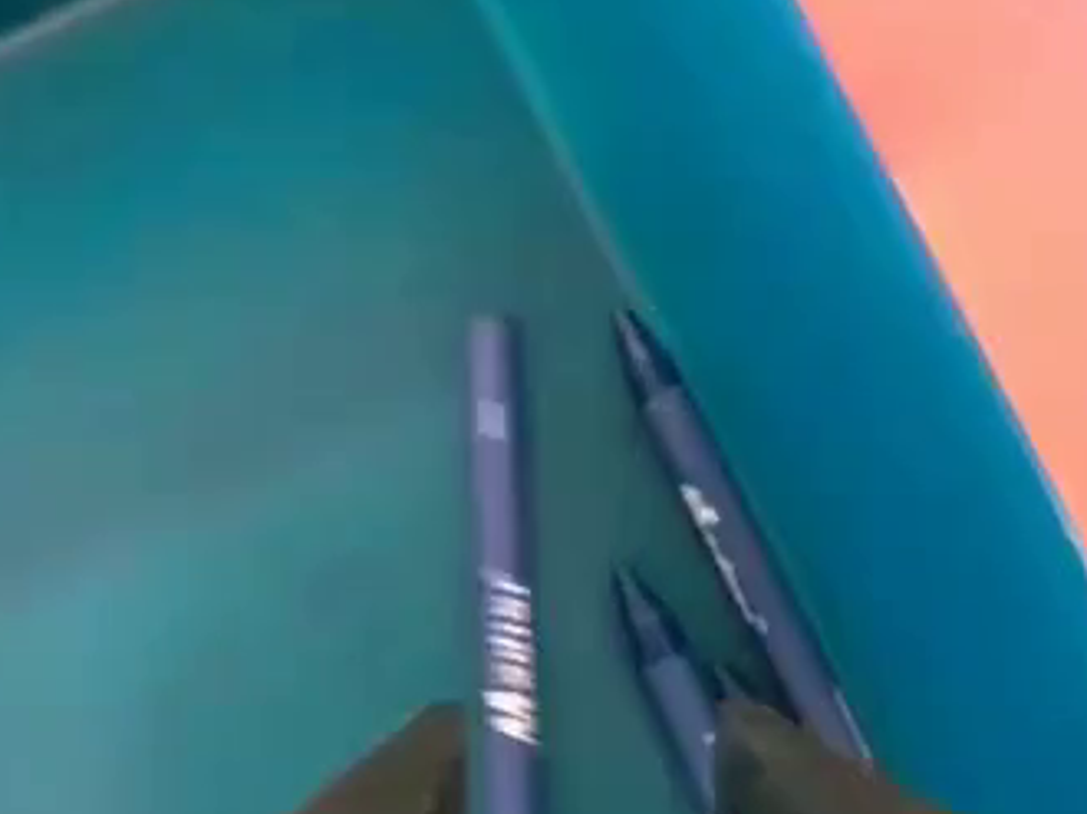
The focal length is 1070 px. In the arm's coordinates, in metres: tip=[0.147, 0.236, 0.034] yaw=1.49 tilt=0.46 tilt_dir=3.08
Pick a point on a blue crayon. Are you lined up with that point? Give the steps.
Blue crayon: pixel (508, 736)
Where the gripper would land: (585, 736)
Gap right in the image ≈ -0.011 m
Gap up in the image ≈ 0.000 m
Image right, in the arm's axes = (cos(yaw), sin(yaw)) = (cos(1.49), sin(1.49)) = (0.081, 0.997)
Image up, in the arm's axes = (-sin(yaw), cos(yaw)) = (-0.997, 0.081)
Move = gap right × image right + gap up × image up = -0.011 × (0.081, 0.997) + 0.000 × (-0.997, 0.081) = (-0.001, -0.011) m
Target = tip + move = (0.147, 0.236) + (-0.001, -0.011) = (0.146, 0.225) m
Length of the move = √((-0.001)² + (-0.011)²) = 0.011 m
Lined up (within 0.02 m)? 0.011 < 0.02, so yes
